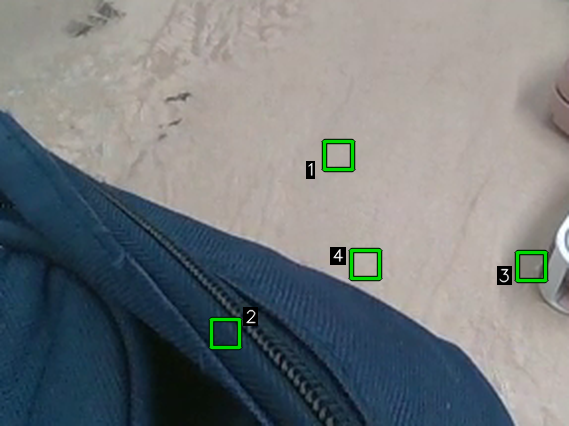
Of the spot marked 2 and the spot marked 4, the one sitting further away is the spot marked 4.
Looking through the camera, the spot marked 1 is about 13 inches away.
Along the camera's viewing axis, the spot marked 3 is 11 inches out.
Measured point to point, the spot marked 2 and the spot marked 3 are 8 inches apart.
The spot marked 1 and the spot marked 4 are 2 inches apart.
